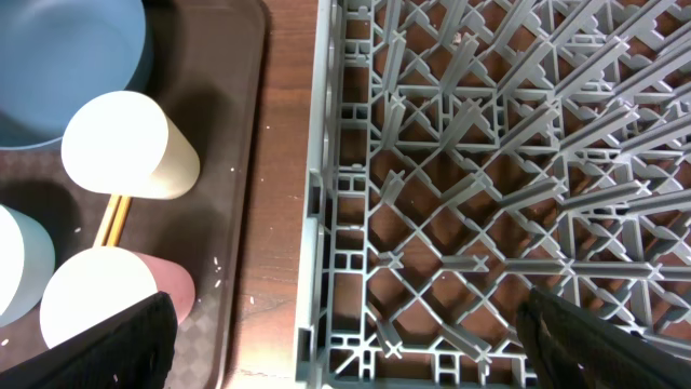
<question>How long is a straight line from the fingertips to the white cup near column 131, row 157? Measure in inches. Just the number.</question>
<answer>8.5</answer>
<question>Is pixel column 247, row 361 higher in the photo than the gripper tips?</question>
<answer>no</answer>
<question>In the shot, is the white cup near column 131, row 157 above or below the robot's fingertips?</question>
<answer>above</answer>
